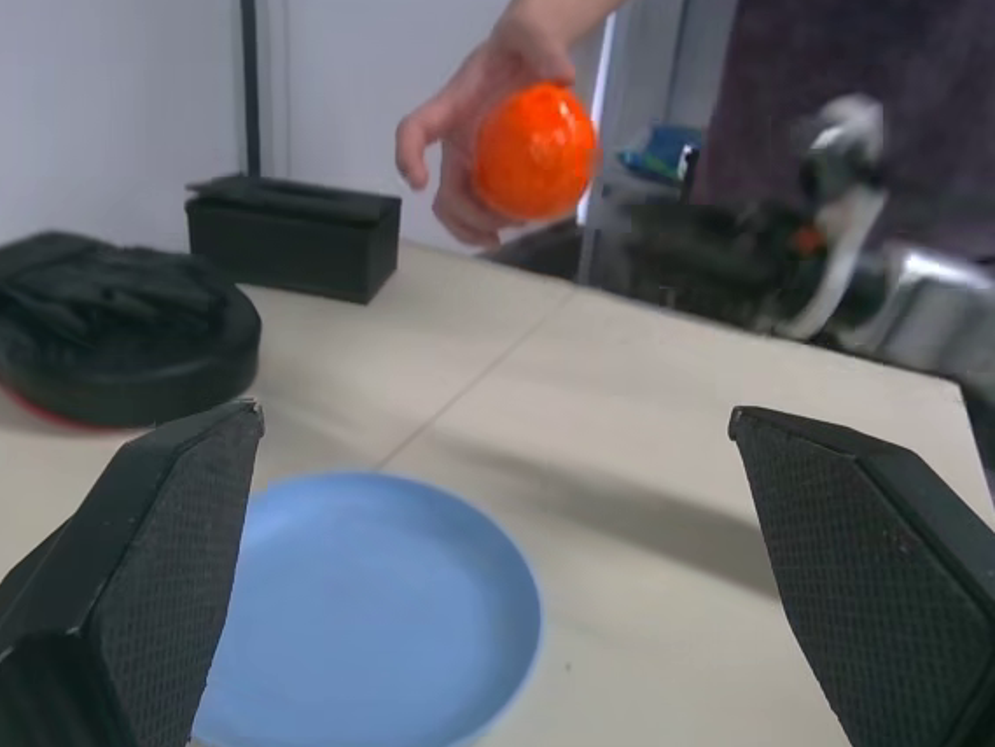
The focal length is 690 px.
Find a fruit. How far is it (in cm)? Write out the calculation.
Pixel: (534, 149)
Endpoints: (535, 86), (535, 219)
Apparent span = 219 − 86 = 133 px
True span ≈ 6.9 cm
Distance = focal length × true span / apparent span = 690 × 6.9 / 133 = 35.8 cm
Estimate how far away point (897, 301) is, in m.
0.333
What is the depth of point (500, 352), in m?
0.640
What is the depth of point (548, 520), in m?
0.427
